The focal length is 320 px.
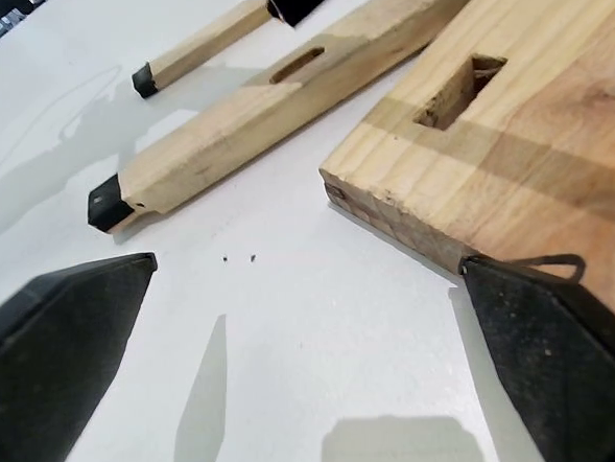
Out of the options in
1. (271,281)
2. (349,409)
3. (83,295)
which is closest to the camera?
(83,295)

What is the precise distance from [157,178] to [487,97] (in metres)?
0.146

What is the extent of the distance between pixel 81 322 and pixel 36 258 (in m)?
0.174

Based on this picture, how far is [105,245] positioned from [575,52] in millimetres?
225

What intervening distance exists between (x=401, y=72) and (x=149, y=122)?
0.579 ft

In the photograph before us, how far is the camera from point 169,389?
0.120 m

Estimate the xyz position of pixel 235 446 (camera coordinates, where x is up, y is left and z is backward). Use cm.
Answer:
(-7.1, 2.4, -10.2)

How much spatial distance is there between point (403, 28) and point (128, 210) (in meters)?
0.163

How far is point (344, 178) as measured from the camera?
11.7 cm

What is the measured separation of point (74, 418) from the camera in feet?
0.211

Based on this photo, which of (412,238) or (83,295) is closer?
(83,295)

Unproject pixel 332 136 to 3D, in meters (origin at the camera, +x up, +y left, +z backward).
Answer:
(0.048, -0.013, -0.162)

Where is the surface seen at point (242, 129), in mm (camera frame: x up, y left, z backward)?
(50, 32, -158)

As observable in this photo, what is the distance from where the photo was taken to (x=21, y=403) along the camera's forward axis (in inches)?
2.06

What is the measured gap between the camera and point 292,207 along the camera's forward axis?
0.482 ft

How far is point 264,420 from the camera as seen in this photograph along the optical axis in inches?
4.08

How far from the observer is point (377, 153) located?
0.117 metres

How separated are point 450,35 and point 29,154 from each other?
0.329 metres

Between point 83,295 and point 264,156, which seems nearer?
point 83,295

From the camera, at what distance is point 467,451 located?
0.082 m

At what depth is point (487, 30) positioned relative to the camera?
0.126 metres

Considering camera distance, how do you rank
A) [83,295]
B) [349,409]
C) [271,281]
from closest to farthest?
[83,295], [349,409], [271,281]
